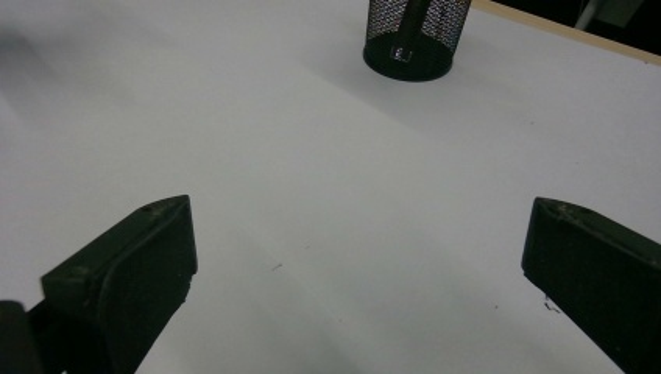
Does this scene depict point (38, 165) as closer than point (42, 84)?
Yes

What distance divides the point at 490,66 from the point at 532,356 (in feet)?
0.831

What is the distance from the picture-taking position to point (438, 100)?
27.6 cm

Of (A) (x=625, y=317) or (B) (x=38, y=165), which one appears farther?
(B) (x=38, y=165)

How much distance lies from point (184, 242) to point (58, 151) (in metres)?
0.214

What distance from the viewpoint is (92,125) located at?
0.246 m

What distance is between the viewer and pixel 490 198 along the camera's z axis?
210 mm

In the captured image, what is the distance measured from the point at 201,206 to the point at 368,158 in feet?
0.364

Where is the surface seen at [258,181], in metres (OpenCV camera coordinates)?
(-0.046, -0.003, 0.215)

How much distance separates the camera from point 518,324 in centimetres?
16.1

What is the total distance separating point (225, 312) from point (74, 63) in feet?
0.929

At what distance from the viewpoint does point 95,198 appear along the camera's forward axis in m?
0.203

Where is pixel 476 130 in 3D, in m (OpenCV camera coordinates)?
(0.109, -0.042, 0.253)

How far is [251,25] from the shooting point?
35.7cm

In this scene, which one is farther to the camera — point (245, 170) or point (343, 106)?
point (343, 106)

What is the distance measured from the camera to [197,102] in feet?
0.879

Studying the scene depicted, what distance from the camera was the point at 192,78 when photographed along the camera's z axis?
290 millimetres
